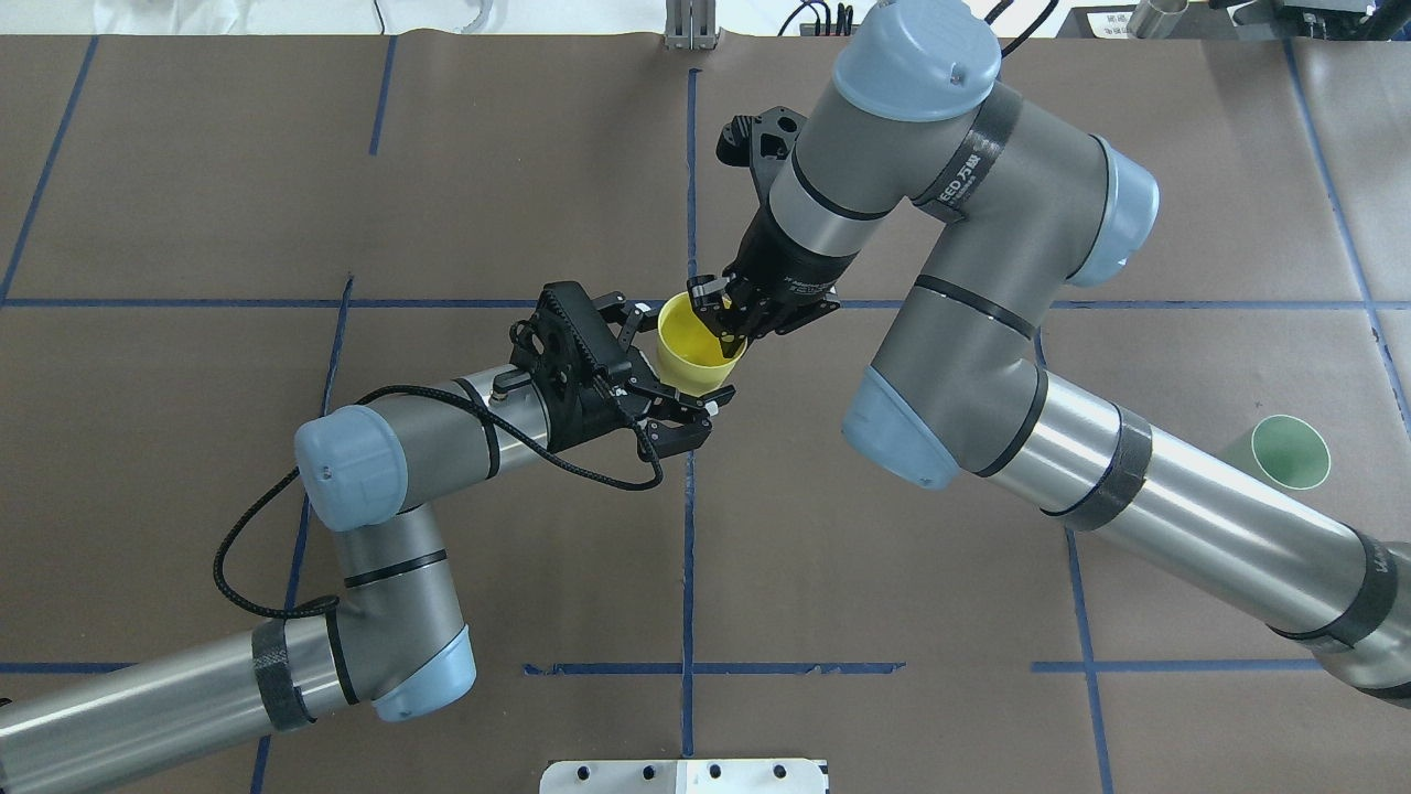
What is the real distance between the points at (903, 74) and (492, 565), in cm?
61.4
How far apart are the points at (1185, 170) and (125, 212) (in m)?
1.31
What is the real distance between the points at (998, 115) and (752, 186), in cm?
56.8
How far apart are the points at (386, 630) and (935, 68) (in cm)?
50.8
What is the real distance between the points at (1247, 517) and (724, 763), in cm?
48.3
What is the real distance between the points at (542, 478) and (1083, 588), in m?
0.57
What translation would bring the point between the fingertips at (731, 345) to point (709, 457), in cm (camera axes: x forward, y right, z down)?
15.0, -1.9, 11.0
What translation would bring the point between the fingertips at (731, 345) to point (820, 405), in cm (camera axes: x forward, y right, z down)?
17.4, 10.4, 5.4
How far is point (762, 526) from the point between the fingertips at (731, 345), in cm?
22.2
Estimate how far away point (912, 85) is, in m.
0.39
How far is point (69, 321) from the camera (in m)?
0.88
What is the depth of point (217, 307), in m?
0.89
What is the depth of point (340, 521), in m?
0.48
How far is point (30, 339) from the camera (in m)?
0.87
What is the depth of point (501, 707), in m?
0.74
